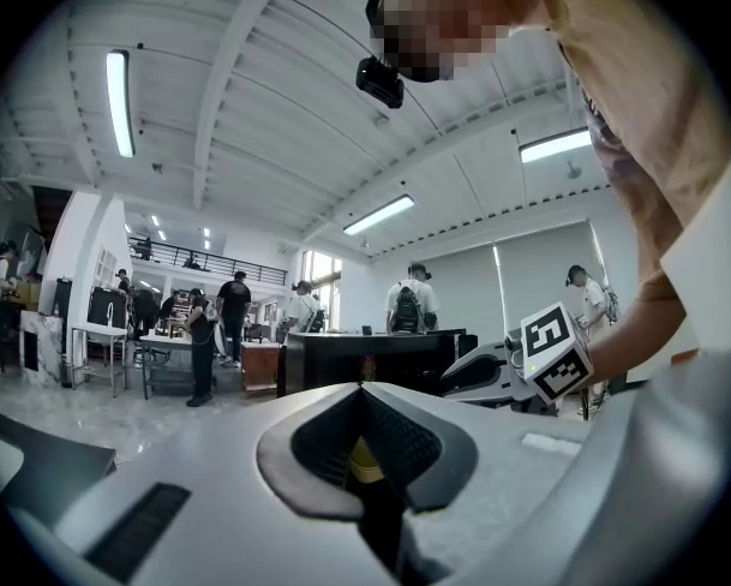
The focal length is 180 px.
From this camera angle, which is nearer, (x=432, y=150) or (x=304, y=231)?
(x=432, y=150)

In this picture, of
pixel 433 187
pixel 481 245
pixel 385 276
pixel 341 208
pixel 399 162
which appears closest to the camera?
pixel 399 162

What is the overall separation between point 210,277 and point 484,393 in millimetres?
6319

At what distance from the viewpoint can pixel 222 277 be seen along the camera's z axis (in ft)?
14.95

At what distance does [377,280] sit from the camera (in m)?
4.37

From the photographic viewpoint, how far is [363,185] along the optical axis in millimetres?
2189

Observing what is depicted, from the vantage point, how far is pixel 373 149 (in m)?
1.65

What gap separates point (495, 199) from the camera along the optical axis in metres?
2.24

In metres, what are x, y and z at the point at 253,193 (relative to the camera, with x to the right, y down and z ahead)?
(-1.624, -1.450, 2.193)

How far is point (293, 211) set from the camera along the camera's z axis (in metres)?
2.71

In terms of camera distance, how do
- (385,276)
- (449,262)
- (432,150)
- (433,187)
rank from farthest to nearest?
1. (385,276)
2. (449,262)
3. (433,187)
4. (432,150)

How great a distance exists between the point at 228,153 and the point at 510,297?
4627mm

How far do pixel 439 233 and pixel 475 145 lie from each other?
1.96 m

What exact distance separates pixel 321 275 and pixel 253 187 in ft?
10.18

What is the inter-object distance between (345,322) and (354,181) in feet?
11.99

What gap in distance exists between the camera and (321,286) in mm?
5165

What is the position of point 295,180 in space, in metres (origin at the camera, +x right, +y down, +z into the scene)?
(-0.901, -1.464, 2.042)

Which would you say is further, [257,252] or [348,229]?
[257,252]

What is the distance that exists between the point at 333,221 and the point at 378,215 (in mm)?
801

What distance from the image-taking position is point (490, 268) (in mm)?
2967

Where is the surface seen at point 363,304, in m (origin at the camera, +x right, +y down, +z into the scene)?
(-0.061, 0.294, 4.608)

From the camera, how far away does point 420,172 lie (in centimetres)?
194.1

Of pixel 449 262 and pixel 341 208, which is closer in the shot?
pixel 341 208
